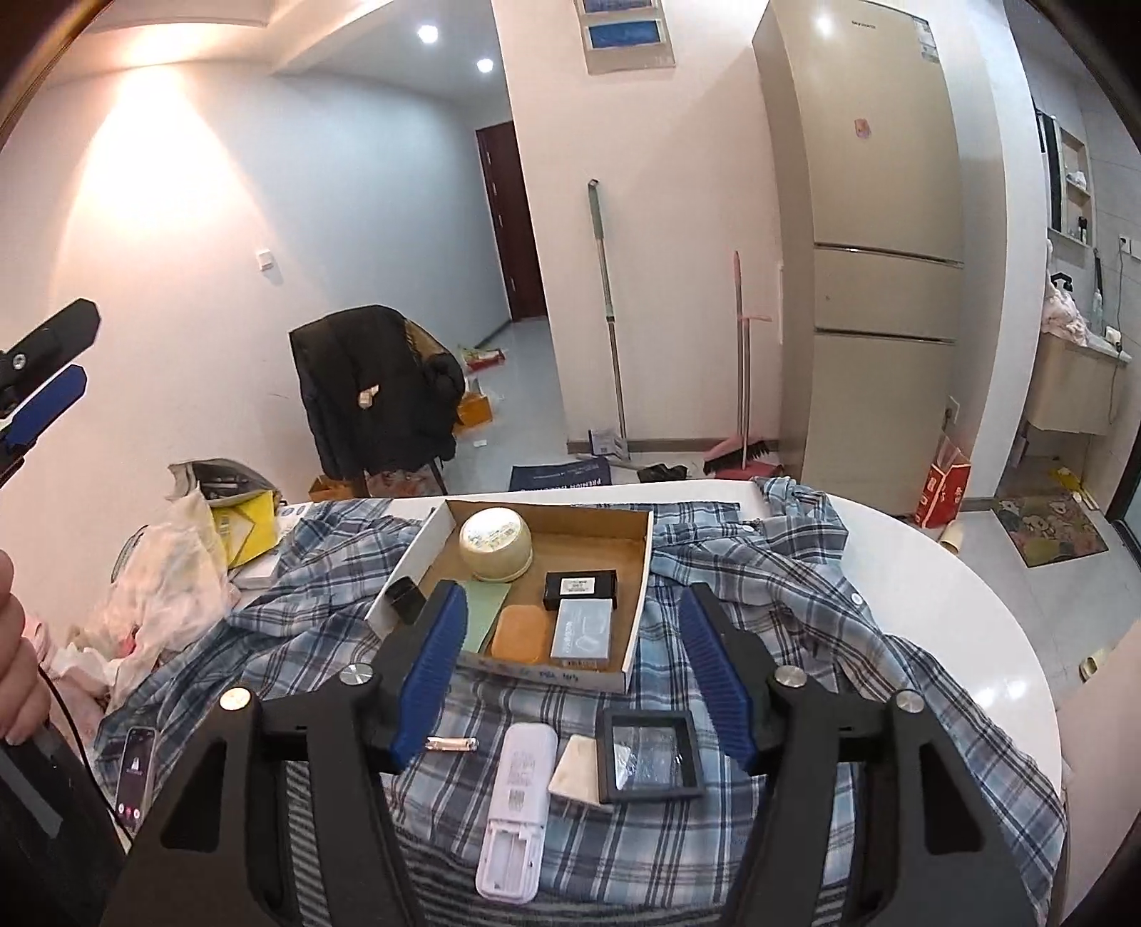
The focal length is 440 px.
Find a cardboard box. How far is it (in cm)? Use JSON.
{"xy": [639, 607], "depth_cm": 33.7}
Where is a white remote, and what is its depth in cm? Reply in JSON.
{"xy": [515, 810], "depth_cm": 22.4}
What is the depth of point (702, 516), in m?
0.462
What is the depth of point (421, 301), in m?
2.864
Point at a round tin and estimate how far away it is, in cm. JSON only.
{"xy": [496, 546], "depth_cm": 40.7}
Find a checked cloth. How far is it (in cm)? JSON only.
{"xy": [756, 571], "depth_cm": 34.7}
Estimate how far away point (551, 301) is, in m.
1.660
